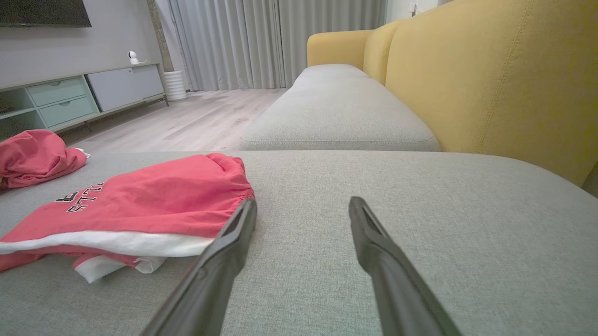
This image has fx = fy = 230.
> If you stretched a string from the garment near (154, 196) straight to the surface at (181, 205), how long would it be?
approx 27 millimetres
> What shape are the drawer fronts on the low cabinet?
Rectangular
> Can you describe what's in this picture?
Two gripper fingers reach over a grey sofa seat with red clothing on it, with a yellow backrest on the right and a low cabinet and grey curtains in the background.
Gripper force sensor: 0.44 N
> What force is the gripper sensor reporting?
The gripper force sensor reads 0.44 N.
